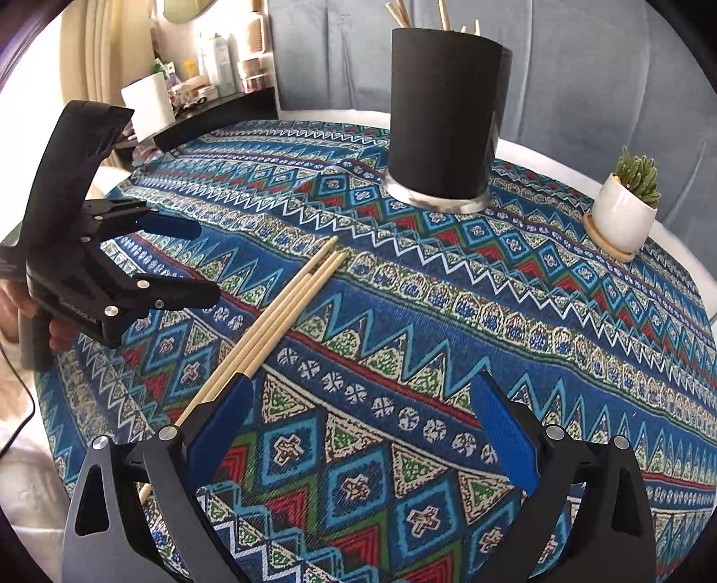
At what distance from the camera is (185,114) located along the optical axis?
47.4cm

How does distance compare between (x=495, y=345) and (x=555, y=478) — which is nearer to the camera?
(x=555, y=478)

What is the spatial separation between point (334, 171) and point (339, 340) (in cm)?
19.8

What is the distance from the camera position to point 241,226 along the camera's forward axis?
22.6 centimetres

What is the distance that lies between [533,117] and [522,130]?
0.036 m

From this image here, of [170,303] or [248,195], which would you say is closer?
[170,303]

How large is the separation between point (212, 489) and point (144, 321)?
135 millimetres

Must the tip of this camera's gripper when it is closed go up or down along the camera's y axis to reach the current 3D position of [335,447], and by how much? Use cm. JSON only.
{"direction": "down", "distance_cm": 3.3}

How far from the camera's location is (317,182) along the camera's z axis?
25.8cm

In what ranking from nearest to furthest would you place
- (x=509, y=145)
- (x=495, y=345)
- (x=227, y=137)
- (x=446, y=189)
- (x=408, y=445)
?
(x=408, y=445) < (x=495, y=345) < (x=446, y=189) < (x=509, y=145) < (x=227, y=137)

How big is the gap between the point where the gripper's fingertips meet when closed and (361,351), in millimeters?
21

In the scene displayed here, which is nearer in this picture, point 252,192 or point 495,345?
point 495,345

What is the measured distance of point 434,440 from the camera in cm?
11.6

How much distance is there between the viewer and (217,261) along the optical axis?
19.7 centimetres

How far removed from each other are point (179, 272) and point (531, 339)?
0.863ft

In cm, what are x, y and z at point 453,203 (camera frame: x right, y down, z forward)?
(8.7, -8.6, 23.0)

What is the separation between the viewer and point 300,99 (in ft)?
1.778

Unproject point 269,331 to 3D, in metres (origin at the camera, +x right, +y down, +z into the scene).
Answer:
(-0.051, 0.019, 0.154)

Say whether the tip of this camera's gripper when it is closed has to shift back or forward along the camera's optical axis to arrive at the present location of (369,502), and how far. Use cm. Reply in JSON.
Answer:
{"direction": "back", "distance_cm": 3.1}

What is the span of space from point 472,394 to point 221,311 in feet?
0.512

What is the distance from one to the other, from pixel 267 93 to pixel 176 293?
2.265 ft

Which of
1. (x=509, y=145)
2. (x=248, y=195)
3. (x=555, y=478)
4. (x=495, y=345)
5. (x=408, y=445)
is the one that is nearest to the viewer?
(x=555, y=478)

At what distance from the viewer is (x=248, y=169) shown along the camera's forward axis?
312 millimetres

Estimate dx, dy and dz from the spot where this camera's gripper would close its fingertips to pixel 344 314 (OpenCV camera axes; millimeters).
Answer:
(-9, -27, 36)

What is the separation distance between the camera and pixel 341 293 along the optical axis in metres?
0.175

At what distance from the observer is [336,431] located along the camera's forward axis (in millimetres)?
121

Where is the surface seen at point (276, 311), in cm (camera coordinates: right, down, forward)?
(-5.0, 0.8, 16.3)
